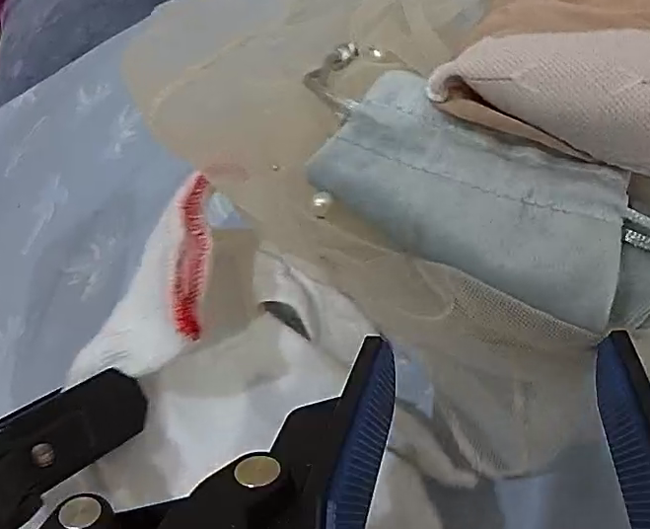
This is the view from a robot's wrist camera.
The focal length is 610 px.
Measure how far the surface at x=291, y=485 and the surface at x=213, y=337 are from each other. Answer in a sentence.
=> A string stretched from the surface at x=291, y=485 to the surface at x=213, y=337 would measure 68 mm.
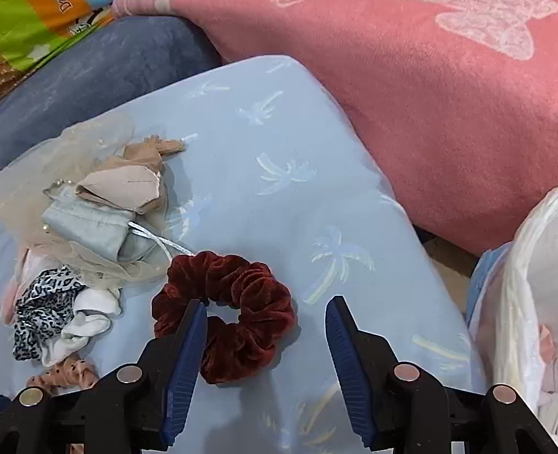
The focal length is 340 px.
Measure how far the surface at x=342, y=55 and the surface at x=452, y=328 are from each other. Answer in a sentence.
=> A string stretched from the surface at x=342, y=55 to the surface at x=452, y=328 would measure 298 mm.
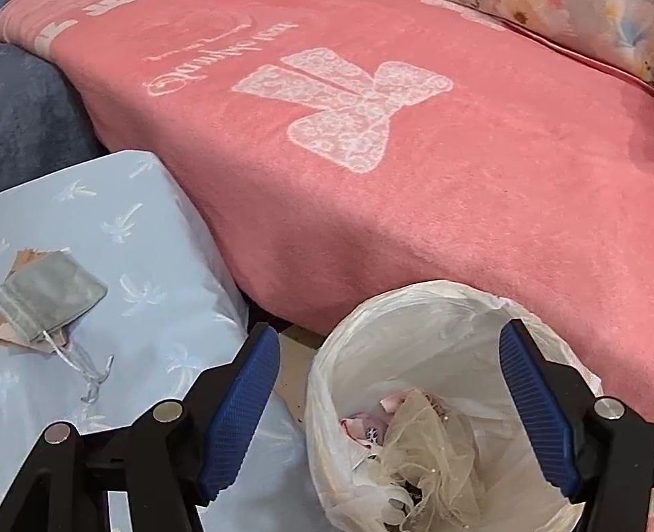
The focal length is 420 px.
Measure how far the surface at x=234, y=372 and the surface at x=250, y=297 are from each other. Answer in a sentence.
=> A string stretched from the surface at x=234, y=372 to the surface at x=250, y=297 would measure 471 mm.
